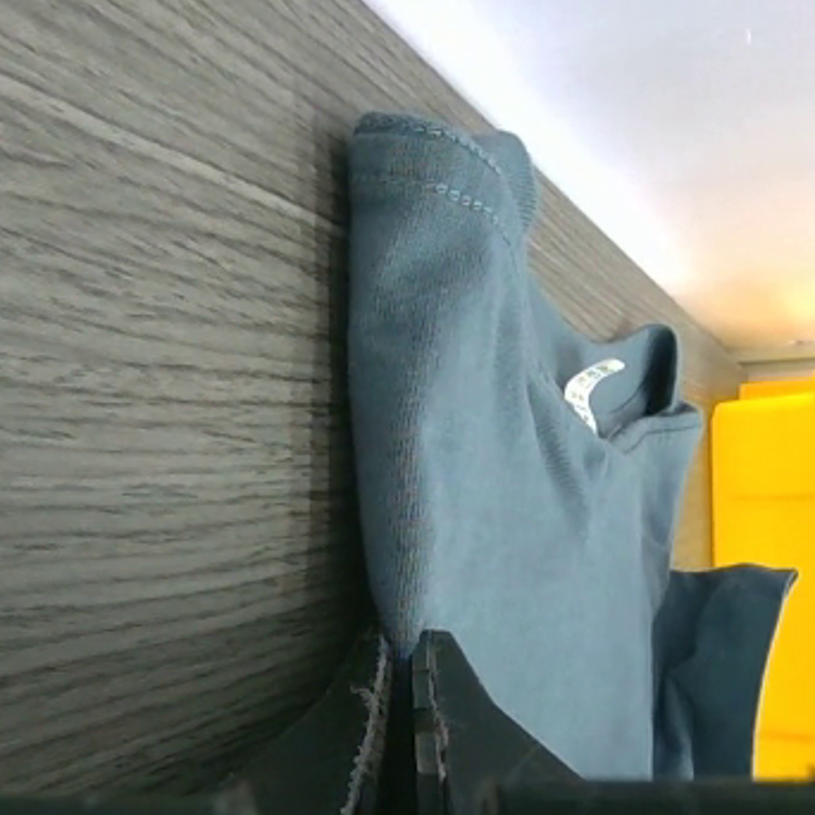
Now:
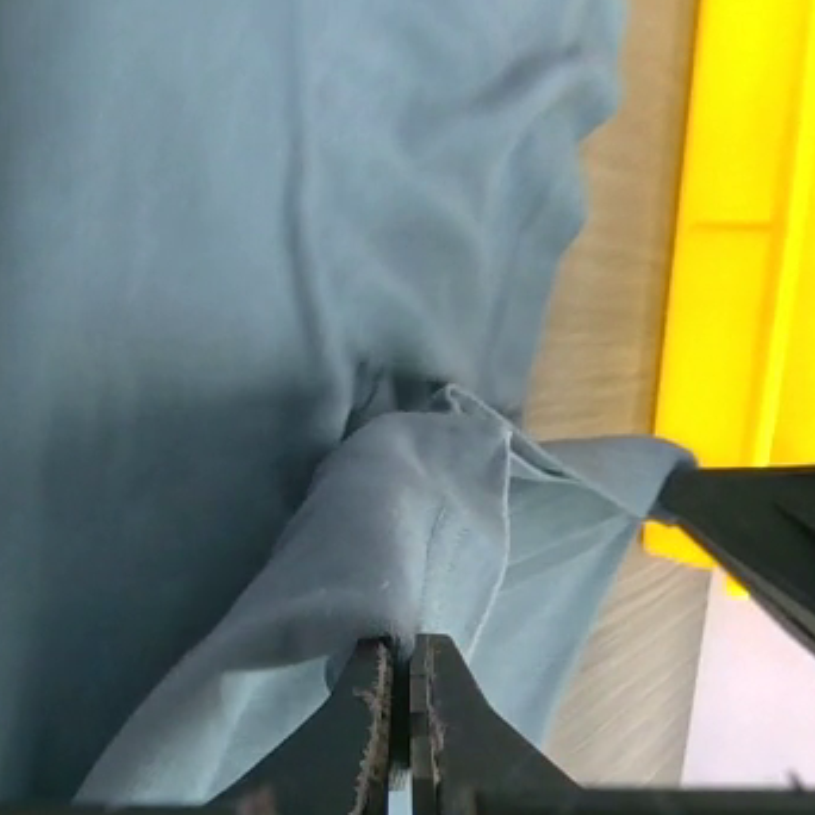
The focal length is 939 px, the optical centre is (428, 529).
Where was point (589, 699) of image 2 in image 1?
out of view
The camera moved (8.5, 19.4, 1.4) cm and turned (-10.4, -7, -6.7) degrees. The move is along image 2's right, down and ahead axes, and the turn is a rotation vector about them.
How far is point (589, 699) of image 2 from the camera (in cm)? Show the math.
Match in image 1: out of view, so can't triangulate
Depth by eye ≈ 49.9 cm
